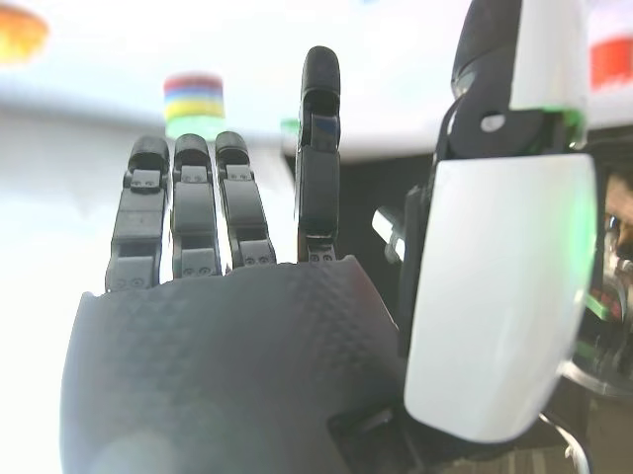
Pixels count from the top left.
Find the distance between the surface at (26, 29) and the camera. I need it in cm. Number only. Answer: 13.9
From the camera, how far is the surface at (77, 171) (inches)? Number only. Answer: 12.3
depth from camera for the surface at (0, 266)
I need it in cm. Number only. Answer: 26.0
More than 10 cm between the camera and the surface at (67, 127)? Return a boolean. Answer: true
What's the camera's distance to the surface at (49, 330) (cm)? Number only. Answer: 28.3
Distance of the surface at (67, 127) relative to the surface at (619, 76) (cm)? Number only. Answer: 49.2
